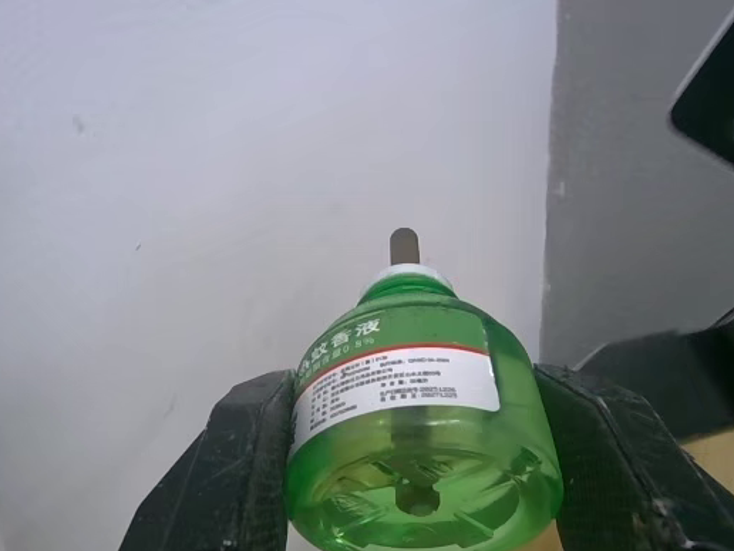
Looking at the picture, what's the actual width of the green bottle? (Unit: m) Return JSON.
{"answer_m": 0.045}

